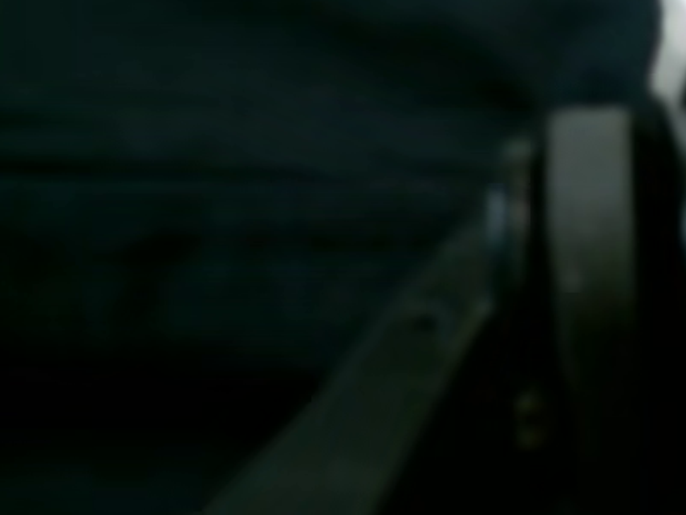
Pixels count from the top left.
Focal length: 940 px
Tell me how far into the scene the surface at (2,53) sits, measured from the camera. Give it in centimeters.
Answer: 16.9 centimeters.
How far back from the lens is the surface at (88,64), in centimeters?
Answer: 16.5 centimeters.
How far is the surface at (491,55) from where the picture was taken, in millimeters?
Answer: 145 millimeters.
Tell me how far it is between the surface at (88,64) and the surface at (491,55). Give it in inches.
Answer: 2.5 inches.
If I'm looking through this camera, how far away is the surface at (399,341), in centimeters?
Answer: 8.6 centimeters.
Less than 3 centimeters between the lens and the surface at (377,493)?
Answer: No.
